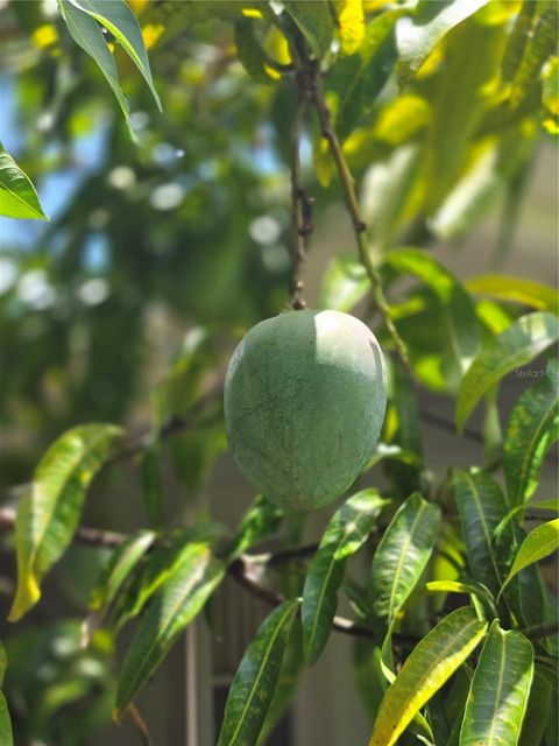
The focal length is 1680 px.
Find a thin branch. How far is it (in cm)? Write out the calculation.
Pixel: (353, 208)
Edges: (306, 61), (407, 366)
Apparent size = √((407 − 306)² + (366 − 61)²) = 321 px
Real size ≈ 19.1 cm
Depth = focal length × real size / apparent size = 1680 × 19.1 / 321 = 100.0 cm
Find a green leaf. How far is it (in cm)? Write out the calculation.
Pixel: (55, 506)
Edges: (11, 620), (92, 424)
Apparent size = √((92 − 11)² + (620 − 424)²) = 212 px
Real size ≈ 13.9 cm
Depth = focal length × real size / apparent size = 1680 × 13.9 / 212 = 110.2 cm
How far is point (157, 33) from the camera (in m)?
1.05
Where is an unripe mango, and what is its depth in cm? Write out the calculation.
Pixel: (304, 406)
Edges: (288, 506), (320, 312)
Apparent size = √((320 − 288)² + (506 − 312)²) = 197 px
Real size ≈ 9.9 cm
Depth = focal length × real size / apparent size = 1680 × 9.9 / 197 = 84.4 cm
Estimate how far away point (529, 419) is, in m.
0.99
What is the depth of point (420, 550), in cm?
92.9
